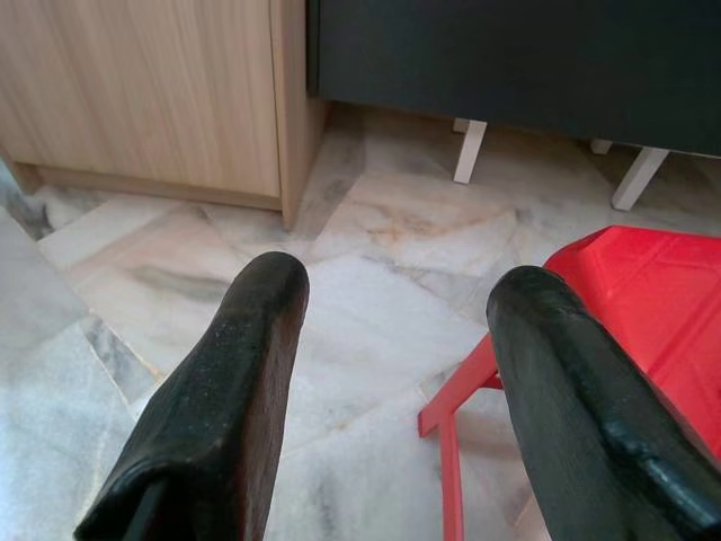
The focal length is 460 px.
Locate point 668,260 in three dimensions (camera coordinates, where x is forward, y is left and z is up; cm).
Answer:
(35.0, -23.7, 0.8)

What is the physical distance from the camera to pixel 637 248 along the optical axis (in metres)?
0.356

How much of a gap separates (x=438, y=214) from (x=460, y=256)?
0.133m

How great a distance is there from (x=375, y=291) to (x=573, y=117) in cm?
51.4

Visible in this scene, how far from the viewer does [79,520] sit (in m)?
0.590

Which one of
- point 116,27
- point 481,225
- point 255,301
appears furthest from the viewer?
point 481,225

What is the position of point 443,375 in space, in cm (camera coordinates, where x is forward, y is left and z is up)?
(77.5, -13.6, -17.8)

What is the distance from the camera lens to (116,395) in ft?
2.296

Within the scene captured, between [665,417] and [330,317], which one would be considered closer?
[665,417]

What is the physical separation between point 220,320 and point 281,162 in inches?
31.36

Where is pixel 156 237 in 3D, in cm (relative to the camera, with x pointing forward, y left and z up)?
(91.9, 41.7, 6.9)

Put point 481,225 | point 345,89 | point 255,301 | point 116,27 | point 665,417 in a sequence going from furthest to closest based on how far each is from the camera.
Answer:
point 481,225, point 345,89, point 116,27, point 255,301, point 665,417

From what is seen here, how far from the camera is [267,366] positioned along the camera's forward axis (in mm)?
67

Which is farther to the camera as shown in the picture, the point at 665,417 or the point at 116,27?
the point at 116,27

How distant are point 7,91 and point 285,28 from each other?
51.5 cm

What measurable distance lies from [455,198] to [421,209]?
9.8 cm

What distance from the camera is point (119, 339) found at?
763 mm

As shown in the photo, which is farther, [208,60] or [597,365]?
[208,60]

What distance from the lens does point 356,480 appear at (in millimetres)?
653

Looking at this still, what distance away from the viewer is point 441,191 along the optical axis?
3.636ft

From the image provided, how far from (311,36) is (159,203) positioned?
472mm

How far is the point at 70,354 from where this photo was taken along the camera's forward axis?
73.7 cm

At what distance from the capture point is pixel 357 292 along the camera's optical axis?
0.875m
